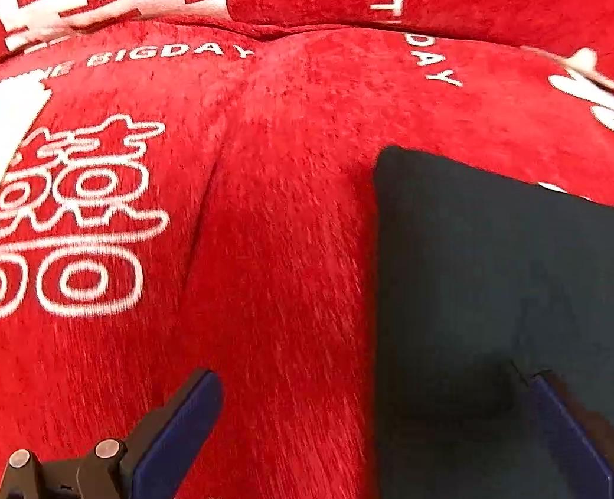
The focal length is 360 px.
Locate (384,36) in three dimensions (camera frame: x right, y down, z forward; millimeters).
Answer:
(76, -238, 350)

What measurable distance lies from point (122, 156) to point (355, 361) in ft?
0.747

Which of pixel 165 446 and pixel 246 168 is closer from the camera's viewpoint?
pixel 165 446

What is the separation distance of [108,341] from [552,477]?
23.4 cm

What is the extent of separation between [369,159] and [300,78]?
0.426ft

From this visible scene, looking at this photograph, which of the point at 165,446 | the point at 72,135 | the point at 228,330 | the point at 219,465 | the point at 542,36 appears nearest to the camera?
the point at 165,446

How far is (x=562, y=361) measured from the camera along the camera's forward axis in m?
0.114

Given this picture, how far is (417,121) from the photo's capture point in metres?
0.268

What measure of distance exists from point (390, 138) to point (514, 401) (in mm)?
203

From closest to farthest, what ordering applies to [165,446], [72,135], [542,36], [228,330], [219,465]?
[165,446], [219,465], [228,330], [72,135], [542,36]

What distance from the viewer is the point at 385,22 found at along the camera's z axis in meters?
0.355

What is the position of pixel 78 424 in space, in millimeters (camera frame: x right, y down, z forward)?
(-141, 98, 166)

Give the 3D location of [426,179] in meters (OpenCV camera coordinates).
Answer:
(0.053, -0.032, 0.156)

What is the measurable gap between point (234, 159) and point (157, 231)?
80mm

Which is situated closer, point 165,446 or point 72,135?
point 165,446

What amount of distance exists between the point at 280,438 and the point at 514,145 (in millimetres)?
276

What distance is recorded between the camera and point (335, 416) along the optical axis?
0.167m

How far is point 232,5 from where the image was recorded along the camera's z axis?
358 mm

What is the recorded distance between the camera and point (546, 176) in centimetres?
24.0

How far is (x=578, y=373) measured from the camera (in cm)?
11.1

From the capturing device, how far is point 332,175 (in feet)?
0.786

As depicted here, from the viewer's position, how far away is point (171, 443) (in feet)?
0.264

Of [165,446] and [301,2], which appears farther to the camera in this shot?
[301,2]
